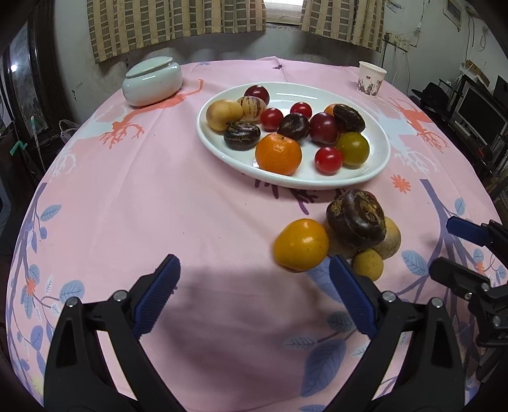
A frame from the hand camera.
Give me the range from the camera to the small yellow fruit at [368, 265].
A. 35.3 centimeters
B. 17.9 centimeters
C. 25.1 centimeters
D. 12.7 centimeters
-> D
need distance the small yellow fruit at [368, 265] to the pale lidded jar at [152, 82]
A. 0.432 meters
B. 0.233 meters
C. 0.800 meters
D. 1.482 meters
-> A
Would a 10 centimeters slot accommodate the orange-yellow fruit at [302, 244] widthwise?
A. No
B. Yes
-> B
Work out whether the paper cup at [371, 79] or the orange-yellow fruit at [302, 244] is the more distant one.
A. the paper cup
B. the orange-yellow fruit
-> A
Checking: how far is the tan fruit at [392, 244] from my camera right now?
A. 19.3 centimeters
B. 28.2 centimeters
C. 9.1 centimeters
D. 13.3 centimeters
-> D
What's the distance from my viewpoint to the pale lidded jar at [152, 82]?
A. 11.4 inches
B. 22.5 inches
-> A
